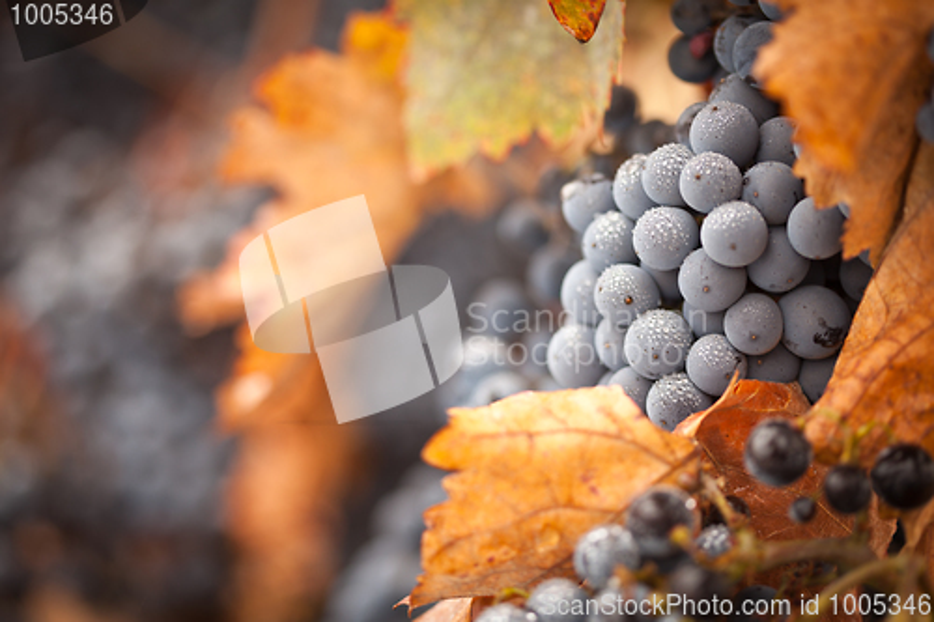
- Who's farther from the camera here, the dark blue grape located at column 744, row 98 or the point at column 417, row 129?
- the point at column 417, row 129
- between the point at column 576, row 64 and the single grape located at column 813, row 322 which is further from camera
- the point at column 576, row 64
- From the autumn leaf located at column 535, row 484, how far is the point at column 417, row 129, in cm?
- about 12.3cm
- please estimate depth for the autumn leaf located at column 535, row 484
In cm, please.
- about 14.2cm
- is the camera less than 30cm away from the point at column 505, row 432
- yes
